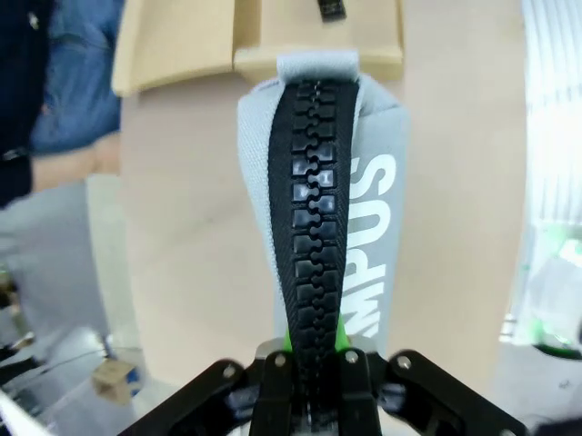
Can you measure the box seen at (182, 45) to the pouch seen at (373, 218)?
13.1 inches
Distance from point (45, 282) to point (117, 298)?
31.6 inches
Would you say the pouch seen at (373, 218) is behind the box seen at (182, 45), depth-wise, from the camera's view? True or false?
False
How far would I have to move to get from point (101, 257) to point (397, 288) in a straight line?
67.8 inches
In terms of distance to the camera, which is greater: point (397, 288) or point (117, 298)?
Point (117, 298)
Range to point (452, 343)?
16.0 inches
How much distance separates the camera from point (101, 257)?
64.4 inches
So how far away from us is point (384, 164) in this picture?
5.3 inches
